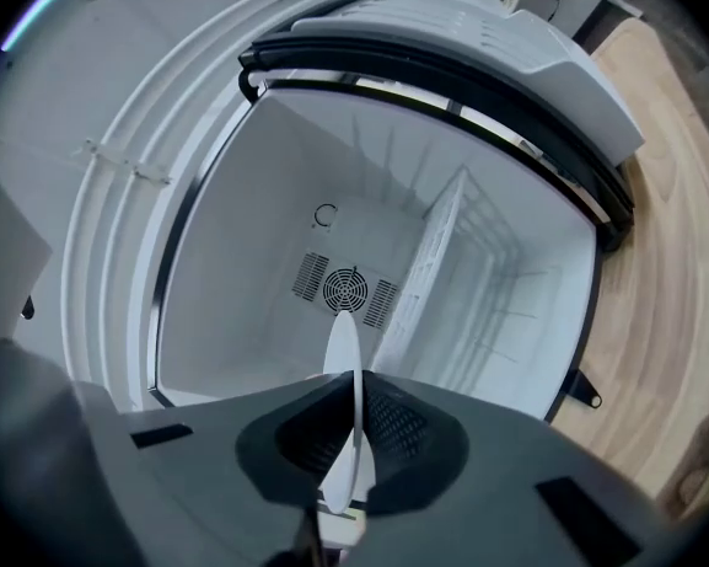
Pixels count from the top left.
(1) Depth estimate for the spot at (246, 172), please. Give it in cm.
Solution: approx. 17.9 centimeters
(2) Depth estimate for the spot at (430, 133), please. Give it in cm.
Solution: approx. 13.7 centimeters
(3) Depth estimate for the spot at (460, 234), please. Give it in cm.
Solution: approx. 28.8 centimeters
